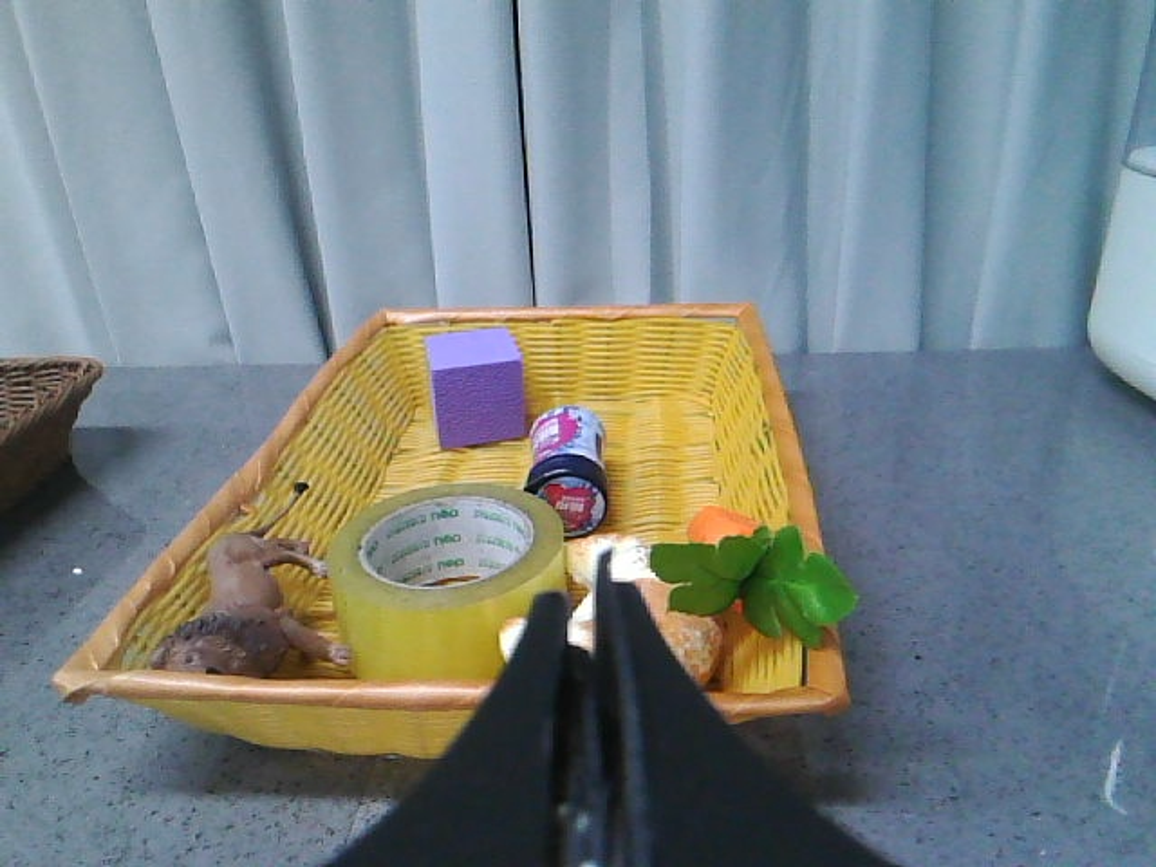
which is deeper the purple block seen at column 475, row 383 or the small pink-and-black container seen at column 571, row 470 purple block
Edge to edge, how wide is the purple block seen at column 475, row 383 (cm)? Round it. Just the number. 6
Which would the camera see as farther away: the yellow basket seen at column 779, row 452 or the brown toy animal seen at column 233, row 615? yellow basket
